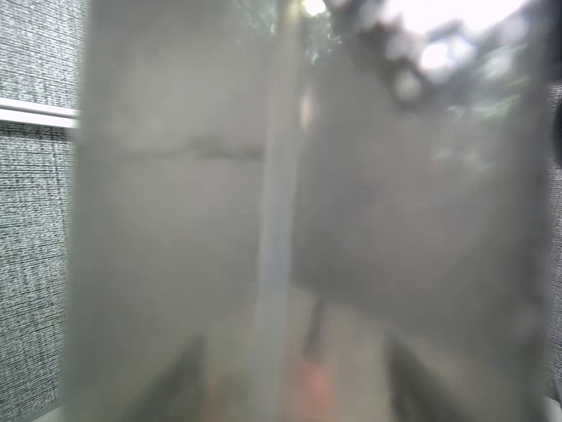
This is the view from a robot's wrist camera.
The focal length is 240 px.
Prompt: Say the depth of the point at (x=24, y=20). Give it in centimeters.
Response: Estimated at 35.8cm.

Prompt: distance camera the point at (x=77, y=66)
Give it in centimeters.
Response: I'd estimate 39.9cm.

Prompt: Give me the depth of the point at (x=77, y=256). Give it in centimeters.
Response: 37.3cm or so.

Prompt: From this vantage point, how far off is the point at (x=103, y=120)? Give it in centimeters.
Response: Roughly 37.5cm.

